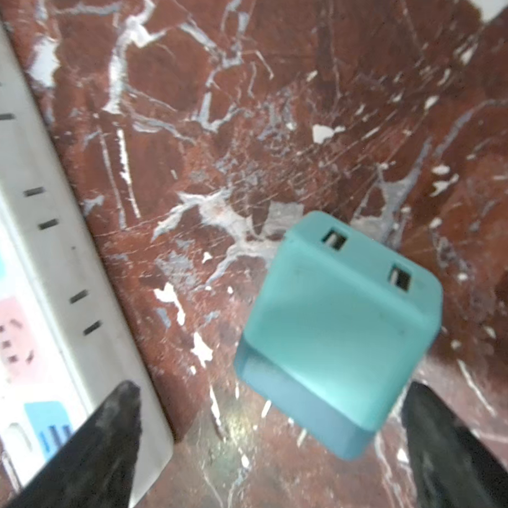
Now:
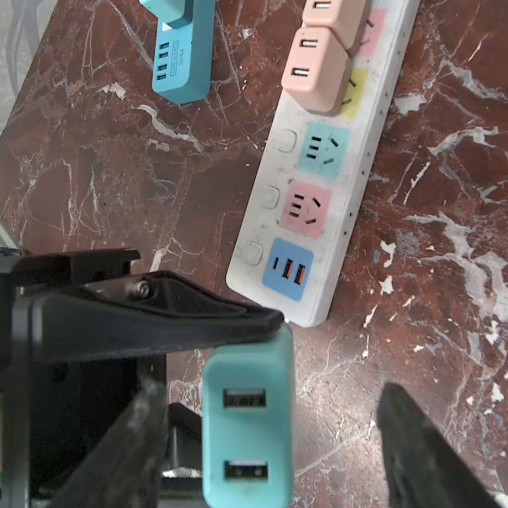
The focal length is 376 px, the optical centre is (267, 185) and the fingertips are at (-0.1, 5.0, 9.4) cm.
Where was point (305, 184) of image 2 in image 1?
out of view
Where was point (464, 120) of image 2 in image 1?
[108, 25]
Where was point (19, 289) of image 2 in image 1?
out of view
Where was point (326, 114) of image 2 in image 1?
out of view
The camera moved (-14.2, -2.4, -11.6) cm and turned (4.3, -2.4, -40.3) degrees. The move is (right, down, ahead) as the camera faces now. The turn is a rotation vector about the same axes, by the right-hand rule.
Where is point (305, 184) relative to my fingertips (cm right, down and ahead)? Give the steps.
Match in image 1: out of view, so can't triangulate
Depth ≈ 27.3 cm
Right of the camera = (x - centre x) · depth / focal length = (305 - 267) · 27.3 / 376 = 2.8 cm
Down from the camera = (y - centre y) · depth / focal length = (184 - 185) · 27.3 / 376 = -0.1 cm
From the fingertips = (right, down, depth) - fingertips = (2.8, -0.1, 27.3) - (-0.1, 5.0, 9.4) = (2.9, -5.1, 17.9) cm
Between the fingers? no
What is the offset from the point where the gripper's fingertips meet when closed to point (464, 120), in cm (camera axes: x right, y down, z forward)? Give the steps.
Match in image 1: (108, 25)
Lens distortion: small
Corrected for the turn = (108, 25) rotated by (-4.3, 2.4, 40.3) degrees = (255, 1)
Shift in x = 255 - 464 = -209 px
Pixels from centre = 255 - 267 = -12 px
Depth = (focal length · move right - pixels from centre · move ahead) / shift = (376 · (-14.2) - (-12) · (-11.6)) / (-209) = (-5339.2 - 139.2) / (-209) = -5478.4 / (-209) = 26.2 cm
Right of the camera ≈ 13.8 cm
Down from the camera ≈ -4.3 cm
From the fingertips = (right, down, depth) - fingertips = (13.8, -4.3, 26.2) - (-0.1, 5.0, 9.4) = (13.9, -9.3, 16.8) cm
Between the fingers? no
